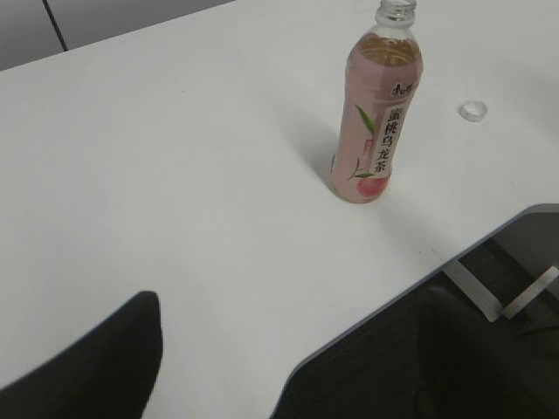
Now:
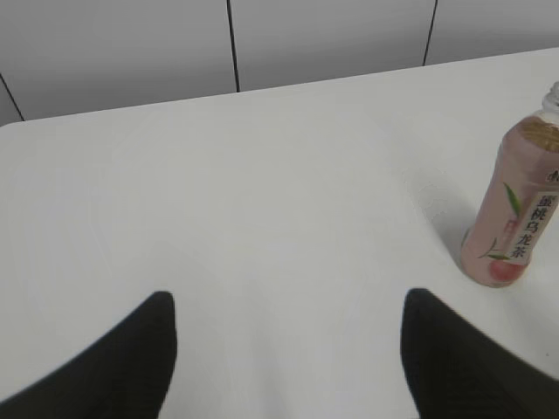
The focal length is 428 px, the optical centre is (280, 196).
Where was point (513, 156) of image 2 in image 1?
[358, 77]
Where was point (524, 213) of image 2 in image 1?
[378, 130]
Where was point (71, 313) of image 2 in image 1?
out of view
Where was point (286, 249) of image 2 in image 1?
[160, 218]
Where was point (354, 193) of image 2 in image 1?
[218, 140]
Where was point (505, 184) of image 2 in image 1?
[357, 106]
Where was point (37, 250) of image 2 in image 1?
out of view
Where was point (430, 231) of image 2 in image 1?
[300, 163]
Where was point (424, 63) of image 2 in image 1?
out of view
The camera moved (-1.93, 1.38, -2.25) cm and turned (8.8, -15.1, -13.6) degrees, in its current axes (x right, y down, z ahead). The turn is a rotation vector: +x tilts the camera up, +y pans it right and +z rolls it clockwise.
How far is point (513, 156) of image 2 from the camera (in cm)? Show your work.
In image 1: (358, 77)
Lens distortion: small
Corrected for the turn = (358, 77) rotated by (-8.8, 15.1, 13.6) degrees = (499, 174)
Shift in y = 174 − 156 = 18 px
Pixels from centre = 174 − 196 = -22 px
Depth = (focal length × move down − pixels from centre × move ahead) ÷ shift = (428 × 1.38 − (-22) × (-2.25)) ÷ 18 = (590.64 − 49.5) ÷ 18 = 541.14 ÷ 18 = 30.1 cm
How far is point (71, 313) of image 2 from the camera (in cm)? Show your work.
In image 1: out of view, so can't triangulate
Estimated depth ≈ 34.9 cm
